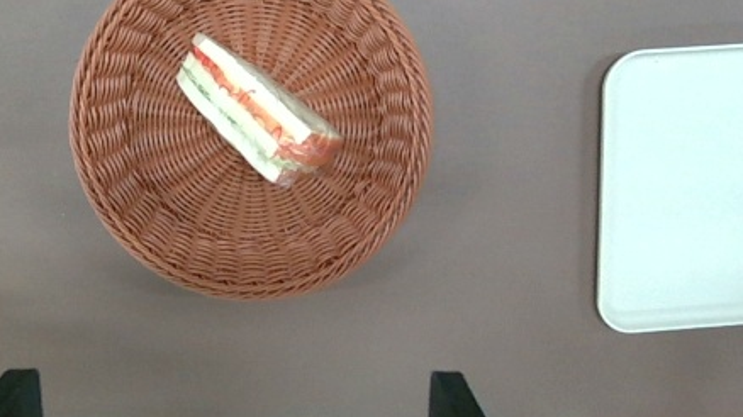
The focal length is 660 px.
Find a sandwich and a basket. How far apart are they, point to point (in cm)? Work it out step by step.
Sandwich: pixel (253, 111), depth: about 48.3 cm
Basket: pixel (141, 178), depth: about 58.2 cm
Gap across the image: about 11.6 cm
Depth gap = 58.2 - 48.3 = 9.9 cm
Total distance = sqrt(gap across the image^2 + depth gap^2) = sqrt(11.6^2 + 9.9^2) = 15.3 cm
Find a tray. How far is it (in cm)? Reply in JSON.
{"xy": [718, 187], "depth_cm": 60.4}
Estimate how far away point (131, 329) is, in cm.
62.0
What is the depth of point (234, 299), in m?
0.56
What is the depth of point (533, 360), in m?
0.64
